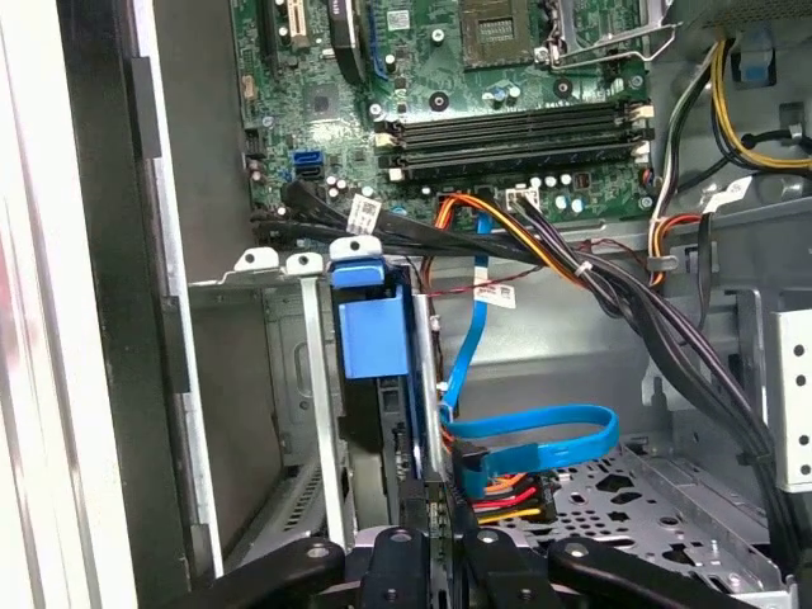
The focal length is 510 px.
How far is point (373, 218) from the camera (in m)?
0.24
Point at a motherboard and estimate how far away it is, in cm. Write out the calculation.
Pixel: (399, 102)
Opposite edges: (242, 111), (648, 111)
Apparent span = 648 - 242 = 406 px
True span ~ 24.0 cm
Depth = focal length * true span / apparent span = 510 * 24.0 / 406 = 30.1 cm
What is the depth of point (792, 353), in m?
0.16
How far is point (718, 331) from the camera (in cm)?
25.3
